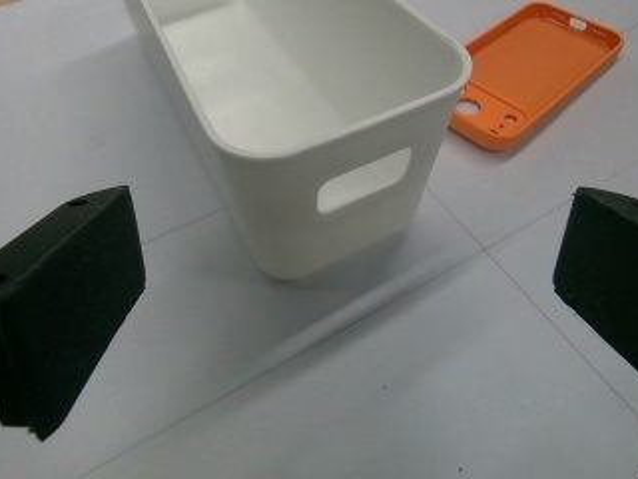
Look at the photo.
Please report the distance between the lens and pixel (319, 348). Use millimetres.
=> It's 193mm away.
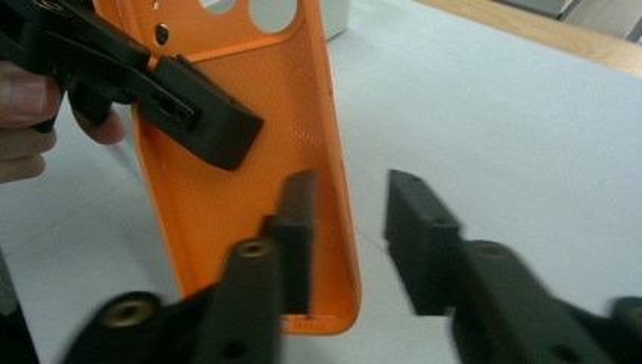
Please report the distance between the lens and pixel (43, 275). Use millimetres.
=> It's 235mm away.
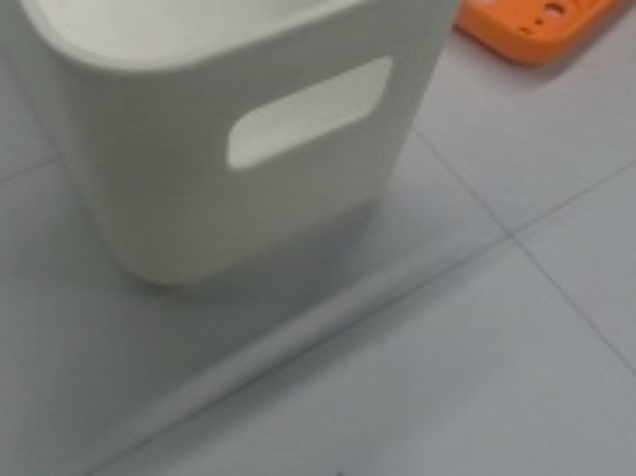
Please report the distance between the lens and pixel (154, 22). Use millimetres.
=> It's 258mm away.
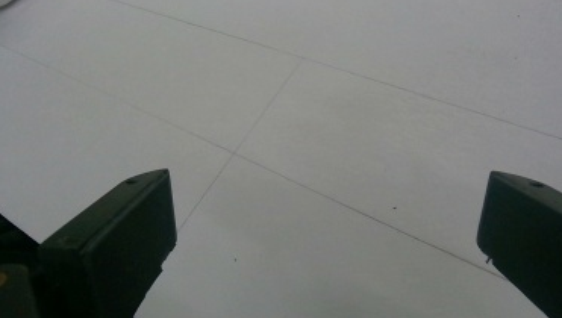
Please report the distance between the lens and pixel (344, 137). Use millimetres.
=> It's 212mm away.
